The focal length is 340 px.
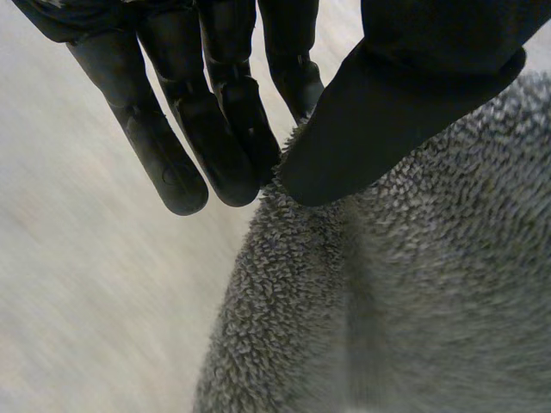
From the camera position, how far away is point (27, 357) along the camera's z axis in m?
0.43

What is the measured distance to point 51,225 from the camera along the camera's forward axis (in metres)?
0.46

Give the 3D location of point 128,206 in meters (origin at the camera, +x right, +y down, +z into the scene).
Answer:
(-0.220, -0.005, 0.503)

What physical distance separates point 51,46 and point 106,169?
208mm

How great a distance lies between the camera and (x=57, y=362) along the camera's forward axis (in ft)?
1.43

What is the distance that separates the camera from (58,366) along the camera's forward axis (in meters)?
0.44

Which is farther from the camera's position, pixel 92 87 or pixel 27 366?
pixel 92 87

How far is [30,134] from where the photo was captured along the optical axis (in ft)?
1.56

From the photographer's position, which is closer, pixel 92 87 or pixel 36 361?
pixel 36 361

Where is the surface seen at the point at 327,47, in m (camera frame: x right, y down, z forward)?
(0.106, -0.334, 0.694)

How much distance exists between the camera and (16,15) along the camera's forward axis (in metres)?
0.50

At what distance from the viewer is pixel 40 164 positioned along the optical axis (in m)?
0.47

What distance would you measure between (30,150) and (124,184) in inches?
5.18

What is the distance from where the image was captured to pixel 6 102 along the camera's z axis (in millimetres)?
474

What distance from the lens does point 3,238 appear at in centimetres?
44.2

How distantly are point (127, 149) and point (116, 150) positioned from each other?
16 millimetres

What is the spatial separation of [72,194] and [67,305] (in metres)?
0.15

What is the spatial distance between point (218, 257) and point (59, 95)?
33.9 cm

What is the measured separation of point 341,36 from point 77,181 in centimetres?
58.4

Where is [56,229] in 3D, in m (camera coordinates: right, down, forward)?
(-0.305, 0.028, 0.465)
